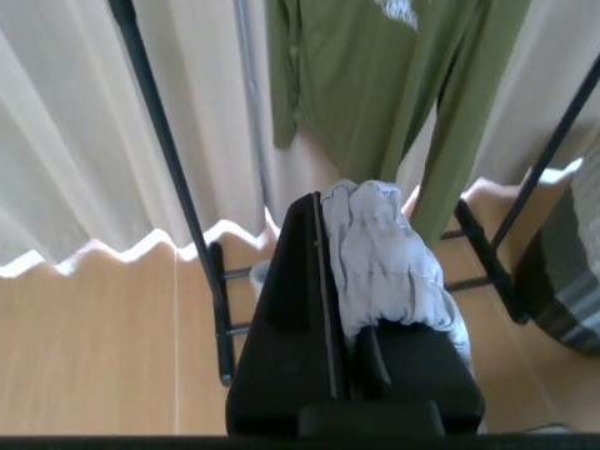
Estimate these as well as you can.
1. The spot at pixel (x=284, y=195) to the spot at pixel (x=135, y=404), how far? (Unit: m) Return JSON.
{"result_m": 0.616}
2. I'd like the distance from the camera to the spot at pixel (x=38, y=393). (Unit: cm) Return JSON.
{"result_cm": 96.2}
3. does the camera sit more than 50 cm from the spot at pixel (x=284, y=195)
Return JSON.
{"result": true}
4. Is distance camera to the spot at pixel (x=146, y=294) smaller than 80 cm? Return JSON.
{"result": false}
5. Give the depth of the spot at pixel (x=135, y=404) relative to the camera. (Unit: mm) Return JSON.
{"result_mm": 940}
